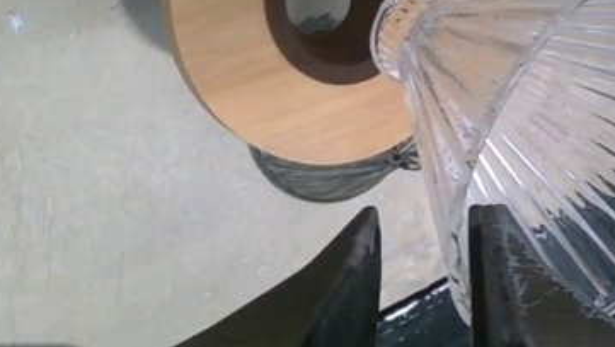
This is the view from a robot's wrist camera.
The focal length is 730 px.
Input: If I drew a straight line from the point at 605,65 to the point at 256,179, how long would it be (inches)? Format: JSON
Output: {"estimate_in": 10.5}
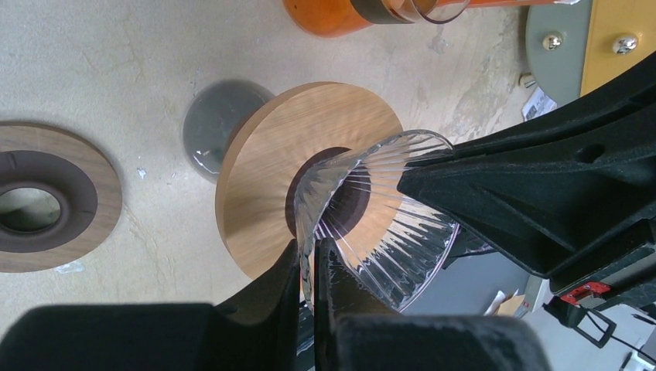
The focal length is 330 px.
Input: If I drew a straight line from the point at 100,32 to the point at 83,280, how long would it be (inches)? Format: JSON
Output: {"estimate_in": 7.2}
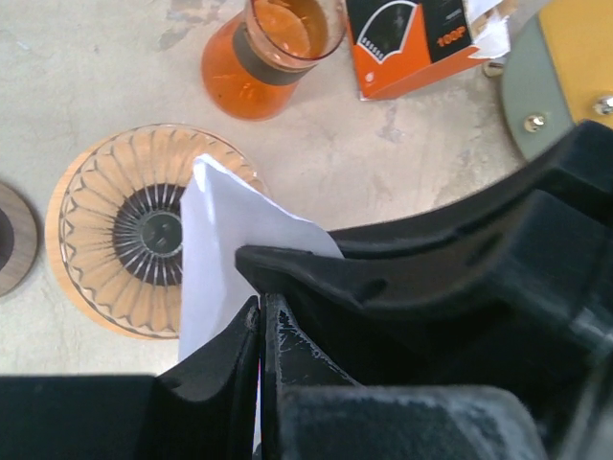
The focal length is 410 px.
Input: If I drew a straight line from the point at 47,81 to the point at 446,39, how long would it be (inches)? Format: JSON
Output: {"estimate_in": 13.1}
